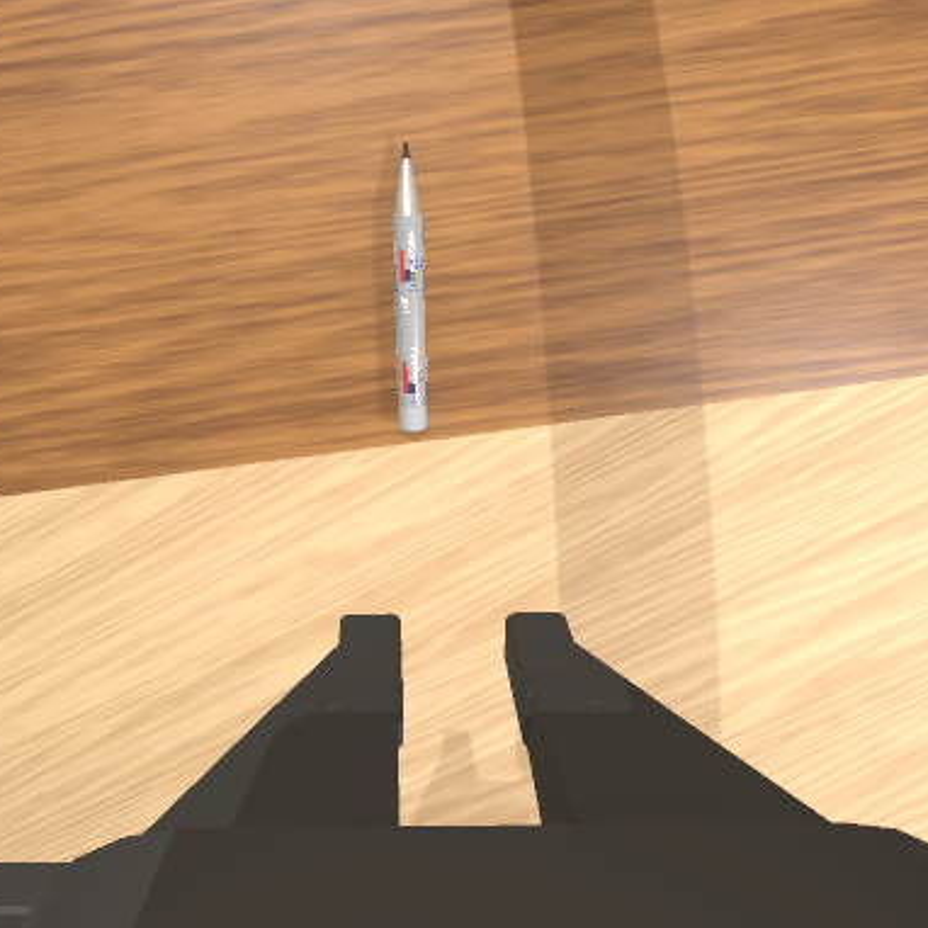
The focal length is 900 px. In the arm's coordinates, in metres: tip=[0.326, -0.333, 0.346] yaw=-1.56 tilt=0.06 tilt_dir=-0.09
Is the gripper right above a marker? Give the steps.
Marker: at (409, 302)
Where the gripper would land: (406, 337)
Gap right in the image ≈ 0.002 m
Gap up in the image ≈ 0.015 m
Image right, in the arm's axes = (cos(yaw), sin(yaw)) = (cos(-1.56), sin(-1.56)) = (0.011, -1.000)
Image up, in the arm's axes = (-sin(yaw), cos(yaw)) = (1.000, 0.011)
Move = gap right * image right + gap up * image up = 0.002 * (0.011, -1.000) + 0.015 * (1.000, 0.011) = (0.015, -0.002) m
Goal = tip + move = (0.326, -0.333) + (0.015, -0.002) = (0.341, -0.335) m
Distance to move = sqrt(0.015^2 + (-0.002)^2) = 0.015 m
Lined up (within 0.02 m)? 0.015 < 0.02, so yes
